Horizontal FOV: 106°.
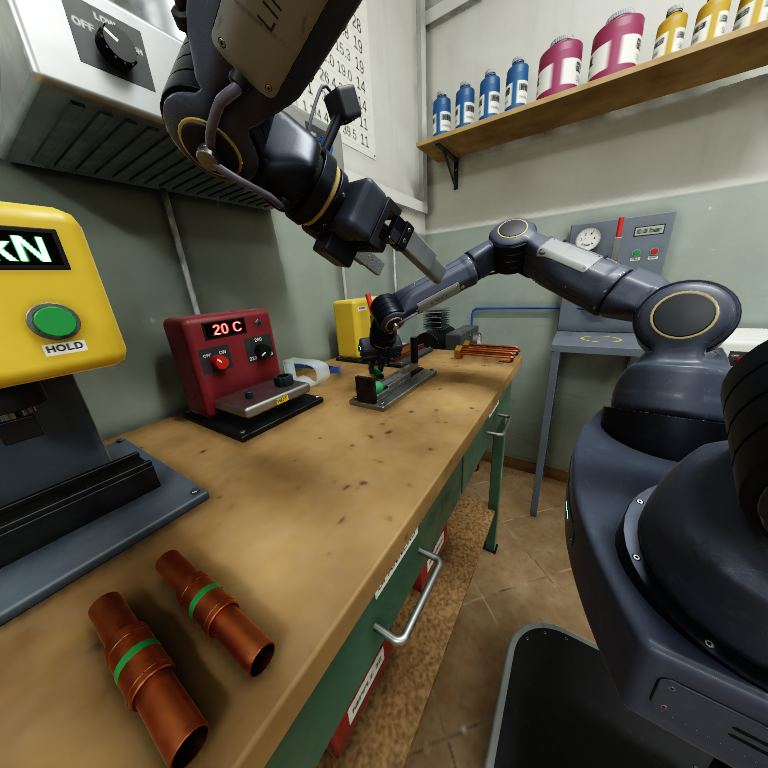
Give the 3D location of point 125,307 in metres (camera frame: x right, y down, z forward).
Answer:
(-0.544, -0.161, 0.602)

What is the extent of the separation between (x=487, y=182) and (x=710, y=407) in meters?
1.476

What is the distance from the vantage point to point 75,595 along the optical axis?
0.282 meters

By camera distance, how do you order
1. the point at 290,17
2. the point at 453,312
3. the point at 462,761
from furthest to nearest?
the point at 453,312, the point at 462,761, the point at 290,17

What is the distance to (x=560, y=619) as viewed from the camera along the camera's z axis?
1021 millimetres

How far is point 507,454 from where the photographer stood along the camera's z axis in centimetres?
182.7

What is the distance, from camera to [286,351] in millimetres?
960

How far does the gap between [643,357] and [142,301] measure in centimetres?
96.0

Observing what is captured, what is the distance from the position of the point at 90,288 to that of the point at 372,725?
0.980 m

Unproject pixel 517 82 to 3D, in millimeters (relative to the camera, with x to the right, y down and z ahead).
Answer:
(520, -1174, 1114)

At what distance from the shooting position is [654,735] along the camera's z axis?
0.593 m

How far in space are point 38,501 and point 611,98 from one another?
183.0 centimetres

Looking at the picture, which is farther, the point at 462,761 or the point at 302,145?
the point at 462,761

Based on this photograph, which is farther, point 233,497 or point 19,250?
point 233,497

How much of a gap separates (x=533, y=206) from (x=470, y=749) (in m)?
1.968

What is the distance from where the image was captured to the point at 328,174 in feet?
0.830

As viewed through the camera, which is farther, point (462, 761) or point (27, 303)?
point (462, 761)

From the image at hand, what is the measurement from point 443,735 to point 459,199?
2091 mm

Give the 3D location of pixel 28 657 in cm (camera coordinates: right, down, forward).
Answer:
(-29.1, 22.4, 23.4)

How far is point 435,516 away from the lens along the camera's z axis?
0.484 meters

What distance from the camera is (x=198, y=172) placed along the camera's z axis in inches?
21.41

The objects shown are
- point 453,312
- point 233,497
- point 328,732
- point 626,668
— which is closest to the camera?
point 626,668

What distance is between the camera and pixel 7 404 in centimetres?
28.7
